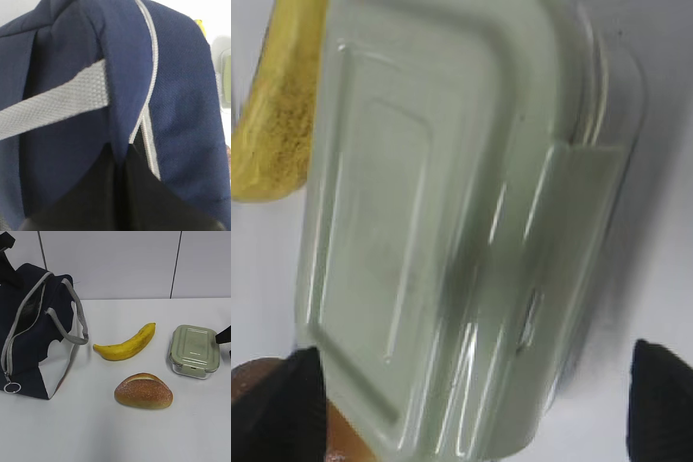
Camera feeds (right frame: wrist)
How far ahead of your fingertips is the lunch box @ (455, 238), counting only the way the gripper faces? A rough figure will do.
Still 1 in.

